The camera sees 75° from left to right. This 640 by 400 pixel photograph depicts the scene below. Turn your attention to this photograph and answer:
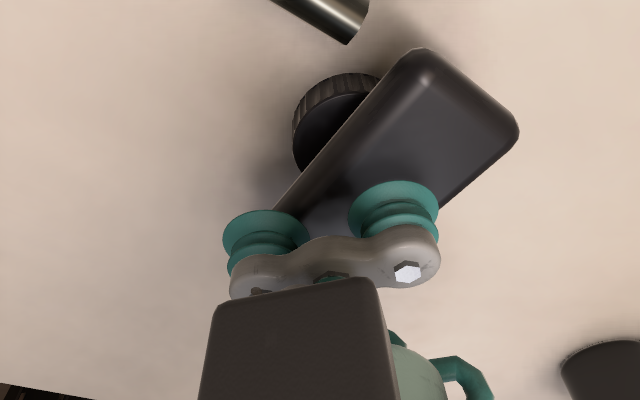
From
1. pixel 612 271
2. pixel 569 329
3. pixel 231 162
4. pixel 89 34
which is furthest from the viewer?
pixel 569 329

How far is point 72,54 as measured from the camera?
0.537 feet

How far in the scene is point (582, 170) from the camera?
0.214 m

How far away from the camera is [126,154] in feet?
0.640

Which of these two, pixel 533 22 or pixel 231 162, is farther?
pixel 231 162

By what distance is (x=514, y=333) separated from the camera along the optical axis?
316 mm

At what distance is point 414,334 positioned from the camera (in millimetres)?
311

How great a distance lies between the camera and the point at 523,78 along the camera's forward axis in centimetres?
17.9

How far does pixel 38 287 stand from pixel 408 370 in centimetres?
25.6

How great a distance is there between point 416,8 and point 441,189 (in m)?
0.071

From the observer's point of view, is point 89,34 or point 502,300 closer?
point 89,34

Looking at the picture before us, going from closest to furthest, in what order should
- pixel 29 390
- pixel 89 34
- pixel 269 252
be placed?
1. pixel 269 252
2. pixel 89 34
3. pixel 29 390

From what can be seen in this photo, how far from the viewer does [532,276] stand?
10.64 inches

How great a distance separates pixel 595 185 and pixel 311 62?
166mm

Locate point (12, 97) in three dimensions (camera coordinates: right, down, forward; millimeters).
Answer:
(-129, -43, 174)

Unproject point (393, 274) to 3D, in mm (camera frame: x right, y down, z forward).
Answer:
(24, 24, 133)

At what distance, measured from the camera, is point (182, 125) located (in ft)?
0.612

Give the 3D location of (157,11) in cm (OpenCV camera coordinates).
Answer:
(-6.1, -7.0, 15.5)

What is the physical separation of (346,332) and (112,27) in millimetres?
151

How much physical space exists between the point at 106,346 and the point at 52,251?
0.338ft

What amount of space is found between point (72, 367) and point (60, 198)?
18.0cm

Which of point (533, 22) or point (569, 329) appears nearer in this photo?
point (533, 22)

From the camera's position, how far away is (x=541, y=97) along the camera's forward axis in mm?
185
